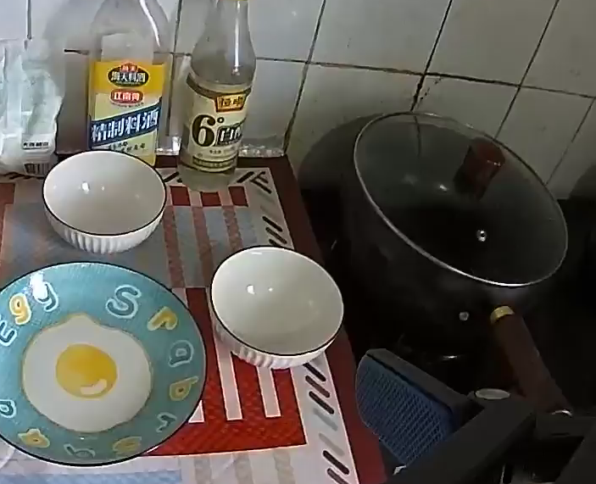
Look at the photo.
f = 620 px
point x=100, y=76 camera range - 0.559m
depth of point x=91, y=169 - 0.606m
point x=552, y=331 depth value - 0.755m
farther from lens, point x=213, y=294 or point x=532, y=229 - Point x=532, y=229
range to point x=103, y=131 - 0.604m
